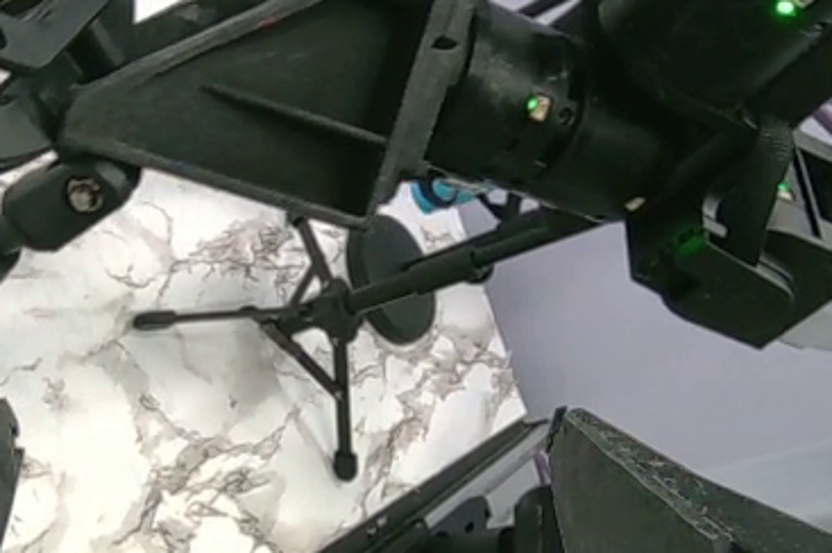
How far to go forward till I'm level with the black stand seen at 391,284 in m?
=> In the pointing direction, the distance still to close between the jaws and the black stand seen at 391,284 is 0.271 m.
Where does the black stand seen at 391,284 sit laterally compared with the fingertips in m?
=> Relative to the jaws, the side-to-side position of the black stand seen at 391,284 is 0.049 m to the right.
